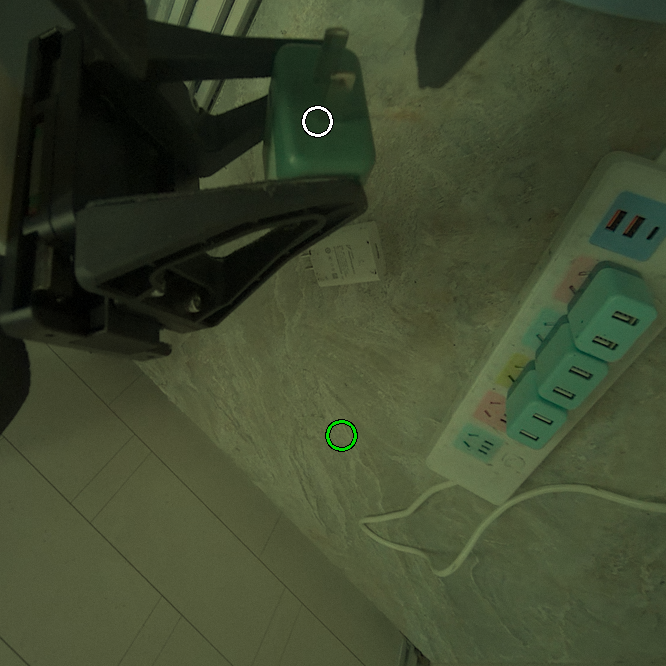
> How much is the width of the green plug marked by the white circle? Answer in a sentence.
A grasp on the green plug marked by the white circle requires a jaw opening of about 3.0 centimetres.
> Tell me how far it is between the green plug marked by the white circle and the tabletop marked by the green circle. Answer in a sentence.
The green plug marked by the white circle and the tabletop marked by the green circle sit about 42.3 centimetres from each other.
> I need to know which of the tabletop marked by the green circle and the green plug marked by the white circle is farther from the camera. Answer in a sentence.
Of the tabletop marked by the green circle and the green plug marked by the white circle, the one sitting further away is the tabletop.
